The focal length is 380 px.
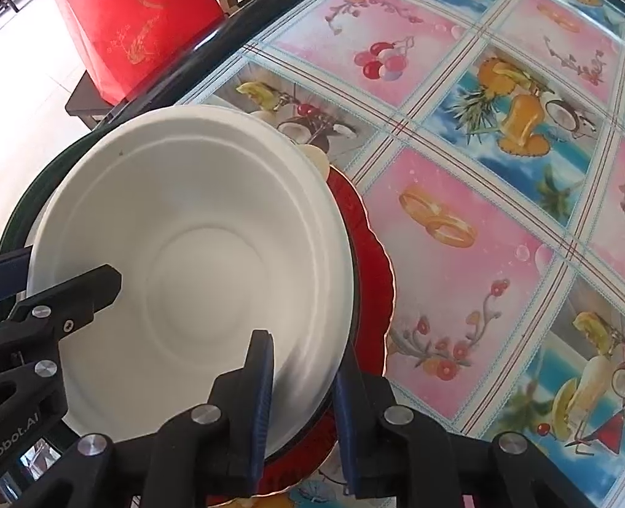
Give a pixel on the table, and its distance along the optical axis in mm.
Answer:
(518,198), 219 mm

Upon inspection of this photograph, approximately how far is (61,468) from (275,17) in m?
0.339

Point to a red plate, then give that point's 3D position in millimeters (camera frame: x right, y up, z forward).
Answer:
(373, 284), at (27, -13, 163)

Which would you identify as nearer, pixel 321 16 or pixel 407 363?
pixel 407 363

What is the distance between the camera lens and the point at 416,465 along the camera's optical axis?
2.49 inches

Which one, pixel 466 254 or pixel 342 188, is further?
pixel 466 254

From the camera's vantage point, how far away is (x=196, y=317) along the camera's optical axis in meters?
0.154

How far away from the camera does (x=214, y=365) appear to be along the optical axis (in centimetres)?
15.0

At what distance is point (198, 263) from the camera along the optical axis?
0.156 meters

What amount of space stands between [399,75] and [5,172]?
1607 mm

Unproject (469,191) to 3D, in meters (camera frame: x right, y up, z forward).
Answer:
(0.099, 0.039, 0.222)

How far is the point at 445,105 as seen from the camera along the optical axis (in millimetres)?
243

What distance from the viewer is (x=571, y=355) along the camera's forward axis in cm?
18.7

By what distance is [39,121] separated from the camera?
1209 millimetres

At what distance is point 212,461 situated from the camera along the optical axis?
67 millimetres

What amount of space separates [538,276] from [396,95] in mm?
155

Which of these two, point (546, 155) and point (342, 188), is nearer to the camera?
point (342, 188)

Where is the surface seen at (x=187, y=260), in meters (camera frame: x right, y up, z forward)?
(-0.053, -0.003, 0.157)

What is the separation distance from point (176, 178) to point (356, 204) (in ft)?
0.268
